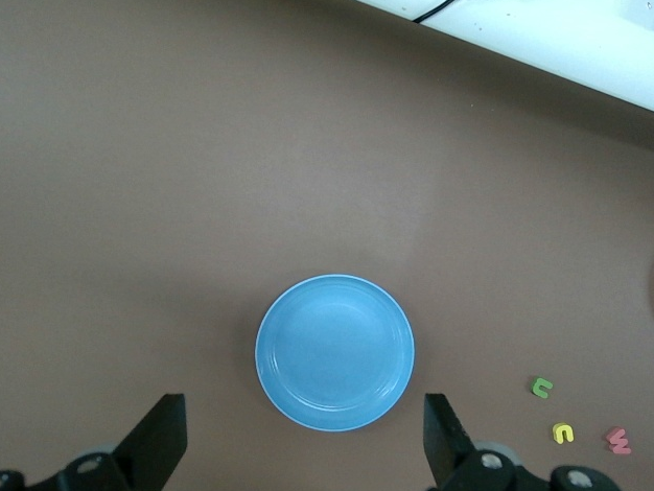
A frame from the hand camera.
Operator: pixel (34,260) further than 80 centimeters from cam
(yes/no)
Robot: no
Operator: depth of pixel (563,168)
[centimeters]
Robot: approx. 53.8 centimeters
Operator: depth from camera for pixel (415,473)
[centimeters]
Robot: approx. 53.4 centimeters
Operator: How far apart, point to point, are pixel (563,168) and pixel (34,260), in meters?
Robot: approx. 0.694 meters
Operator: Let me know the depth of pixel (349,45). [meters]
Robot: approx. 0.520 meters
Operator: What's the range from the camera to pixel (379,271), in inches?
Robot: approx. 20.7 inches
